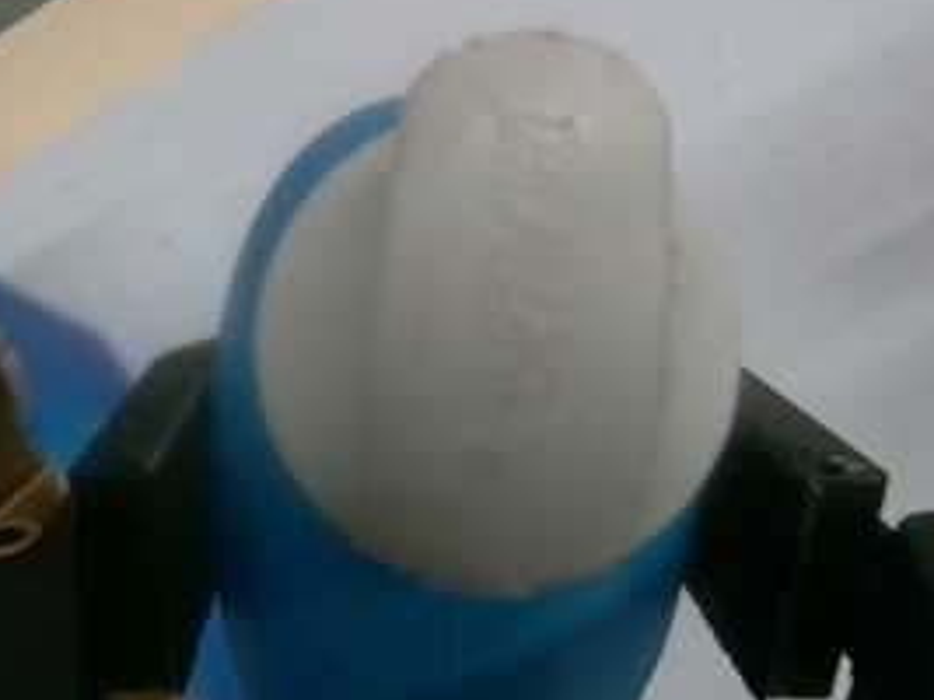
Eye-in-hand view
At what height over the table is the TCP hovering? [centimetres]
about 30.2 cm

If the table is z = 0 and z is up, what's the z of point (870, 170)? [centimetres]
about 0.0 cm

